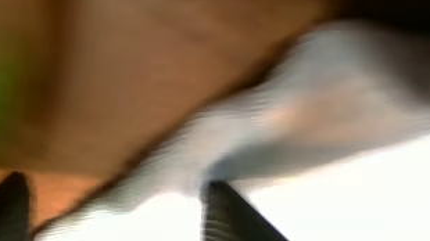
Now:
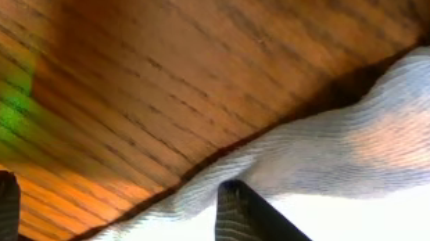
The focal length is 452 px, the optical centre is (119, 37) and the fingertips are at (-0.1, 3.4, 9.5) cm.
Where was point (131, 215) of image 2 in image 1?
[80, 205]
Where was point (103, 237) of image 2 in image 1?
[59, 229]
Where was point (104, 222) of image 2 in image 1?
[60, 212]
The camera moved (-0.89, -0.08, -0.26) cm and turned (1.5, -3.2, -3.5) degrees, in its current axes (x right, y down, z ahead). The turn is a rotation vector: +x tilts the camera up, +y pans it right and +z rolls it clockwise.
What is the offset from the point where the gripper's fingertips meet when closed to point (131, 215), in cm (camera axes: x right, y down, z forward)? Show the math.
In image 1: (80, 205)
Lens distortion: small
With the camera's turn undone = (80, 205) rotated by (-1.5, 3.2, 3.5) degrees = (94, 216)
Parallax in x = 94 - 131 = -37 px
Pixels from centre = 94 - 119 = -25 px
Depth = (focal length · move right - pixels from centre · move ahead) / parallax = (452 · (-0.89) - (-25) · (-0.26)) / (-37) = (-402.28 - 6.5) / (-37) = -408.78 / (-37) = 11.0 cm
Right of the camera = (x - centre x) · depth / focal length = (131 - 119) · 11.0 / 452 = 0.3 cm
Down from the camera = (y - centre y) · depth / focal length = (215 - 37) · 11.0 / 452 = 4.3 cm
Offset = (right, down, depth) - fingertips = (0.3, 4.3, 11.0) - (-0.1, 3.4, 9.5) = (0.4, 0.9, 1.5) cm
Between the fingers? maybe
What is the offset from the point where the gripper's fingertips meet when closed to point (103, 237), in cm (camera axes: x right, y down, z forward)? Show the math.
In image 1: (59, 229)
Lens distortion: small
With the camera's turn undone = (59, 229) rotated by (-1.5, 3.2, 3.5) degrees = (72, 239)
Parallax in x = 72 - 103 = -31 px
Pixels from centre = 72 - 119 = -47 px
Depth = (focal length · move right - pixels from centre · move ahead) / parallax = (452 · (-0.89) - (-47) · (-0.26)) / (-31) = (-402.28 - 12.22) / (-31) = -414.5 / (-31) = 13.4 cm
Right of the camera = (x - centre x) · depth / focal length = (103 - 119) · 13.4 / 452 = -0.5 cm
Down from the camera = (y - centre y) · depth / focal length = (237 - 37) · 13.4 / 452 = 5.9 cm
Offset = (right, down, depth) - fingertips = (-0.5, 5.9, 13.4) - (-0.1, 3.4, 9.5) = (-0.4, 2.5, 3.9) cm
Between the fingers? no
